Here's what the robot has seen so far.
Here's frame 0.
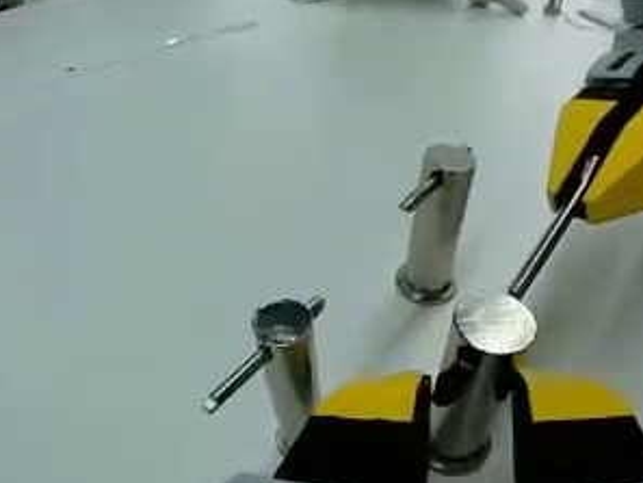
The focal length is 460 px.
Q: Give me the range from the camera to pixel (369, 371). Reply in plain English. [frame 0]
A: The camera is 16.5 centimetres from pixel (369, 371).
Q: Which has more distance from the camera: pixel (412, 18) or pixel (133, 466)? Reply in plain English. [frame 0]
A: Pixel (412, 18), by depth.
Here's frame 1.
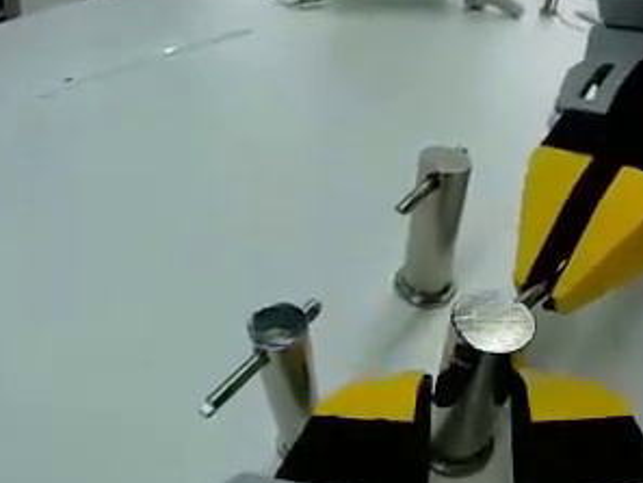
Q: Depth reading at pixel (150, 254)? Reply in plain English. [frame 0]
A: Estimated at 21.2 centimetres.
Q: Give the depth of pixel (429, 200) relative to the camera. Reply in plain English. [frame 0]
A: The camera is 16.2 centimetres from pixel (429, 200).
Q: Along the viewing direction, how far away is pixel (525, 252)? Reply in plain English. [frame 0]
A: Depth: 21.6 centimetres.
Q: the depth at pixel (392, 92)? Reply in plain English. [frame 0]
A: About 37.7 centimetres from the camera.
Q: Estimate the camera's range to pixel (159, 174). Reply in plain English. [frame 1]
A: It's 27.3 centimetres away.
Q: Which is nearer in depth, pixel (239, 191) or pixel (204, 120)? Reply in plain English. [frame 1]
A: I'd say pixel (239, 191).
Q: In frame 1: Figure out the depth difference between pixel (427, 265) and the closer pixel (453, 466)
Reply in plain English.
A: About 5.3 centimetres.
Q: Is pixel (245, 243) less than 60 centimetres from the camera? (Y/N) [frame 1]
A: Y
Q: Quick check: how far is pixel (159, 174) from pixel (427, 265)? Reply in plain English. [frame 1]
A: Looks like 17.8 centimetres.
